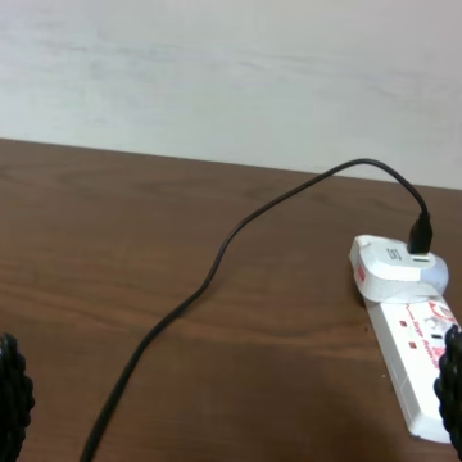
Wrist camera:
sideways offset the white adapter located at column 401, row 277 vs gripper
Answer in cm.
Right: 13.4 cm.
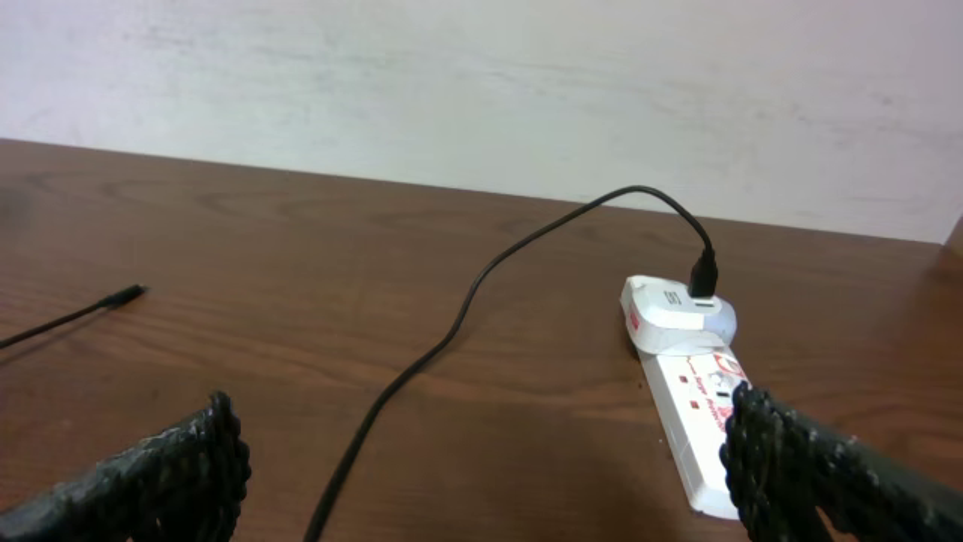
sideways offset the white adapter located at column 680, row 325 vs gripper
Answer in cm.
Right: 13.4 cm.
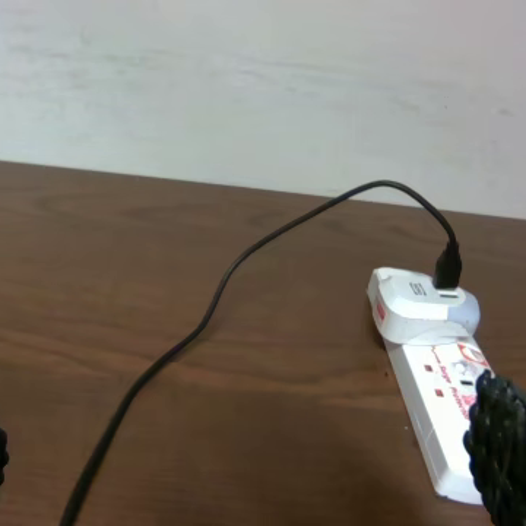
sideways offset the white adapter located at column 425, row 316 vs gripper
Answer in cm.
Right: 13.4 cm.
